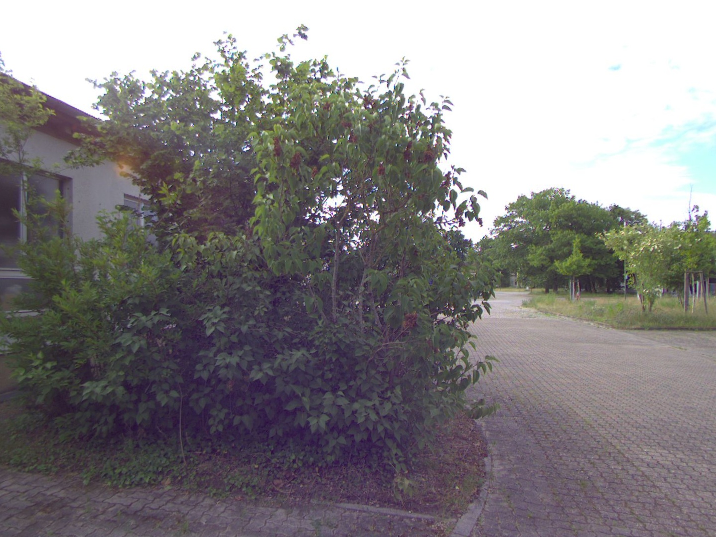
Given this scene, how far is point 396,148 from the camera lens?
3.14 meters

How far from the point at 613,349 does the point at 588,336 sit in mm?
3100

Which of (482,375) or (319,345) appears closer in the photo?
(319,345)

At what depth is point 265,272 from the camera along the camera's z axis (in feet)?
10.6

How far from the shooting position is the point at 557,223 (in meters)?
79.4

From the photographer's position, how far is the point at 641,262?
68.8ft

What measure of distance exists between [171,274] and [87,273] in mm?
685

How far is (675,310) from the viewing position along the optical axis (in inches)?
816

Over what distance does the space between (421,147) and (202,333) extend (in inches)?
79.4

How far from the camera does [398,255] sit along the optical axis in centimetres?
400

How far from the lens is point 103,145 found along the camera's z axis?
230 inches

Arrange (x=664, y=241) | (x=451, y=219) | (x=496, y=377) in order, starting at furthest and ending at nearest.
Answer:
1. (x=664, y=241)
2. (x=496, y=377)
3. (x=451, y=219)

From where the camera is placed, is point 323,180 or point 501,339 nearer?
point 323,180

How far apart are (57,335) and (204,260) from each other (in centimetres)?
170

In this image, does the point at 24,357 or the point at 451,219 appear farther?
the point at 24,357

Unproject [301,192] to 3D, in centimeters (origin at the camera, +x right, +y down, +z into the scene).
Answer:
(-39, -50, 336)

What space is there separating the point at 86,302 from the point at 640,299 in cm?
2170

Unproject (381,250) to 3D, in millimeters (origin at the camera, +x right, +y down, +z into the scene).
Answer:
(173, -132, 3739)

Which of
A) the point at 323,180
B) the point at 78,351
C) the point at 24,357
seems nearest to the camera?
the point at 323,180

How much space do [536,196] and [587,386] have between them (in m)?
80.0

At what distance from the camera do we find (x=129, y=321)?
3657mm

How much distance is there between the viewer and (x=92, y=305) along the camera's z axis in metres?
4.40

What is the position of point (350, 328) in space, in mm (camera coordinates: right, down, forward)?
(-83, 525, 4479)
